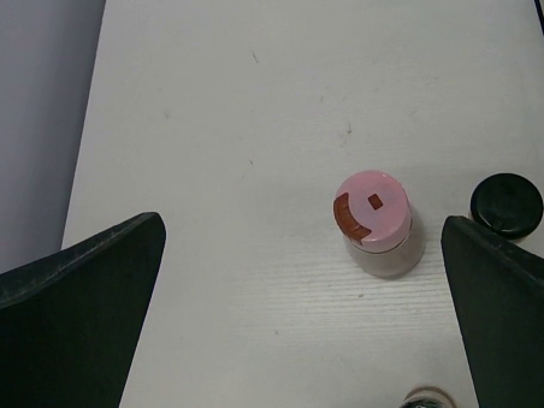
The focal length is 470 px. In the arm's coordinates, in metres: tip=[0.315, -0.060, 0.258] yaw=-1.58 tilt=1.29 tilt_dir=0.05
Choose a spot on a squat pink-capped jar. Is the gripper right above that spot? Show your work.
Squat pink-capped jar: pixel (373, 223)
Where the gripper would land: (377, 308)
Gap right in the image ≈ 0.010 m
Gap up in the image ≈ 0.038 m
Image right, in the arm's axes = (cos(yaw), sin(yaw)) = (cos(-1.58), sin(-1.58)) = (-0.009, -1.000)
Image up, in the arm's axes = (-sin(yaw), cos(yaw)) = (1.000, -0.009)
Move = gap right × image right + gap up × image up = 0.010 × (-0.009, -1.000) + 0.038 × (1.000, -0.009) = (0.038, -0.010) m
Target = tip + move = (0.315, -0.060) + (0.038, -0.010) = (0.353, -0.070) m
Length of the move = √(0.038² + (-0.010)²) = 0.039 m
Lined up (within 0.02 m)? 0.039 ≥ 0.02, so no
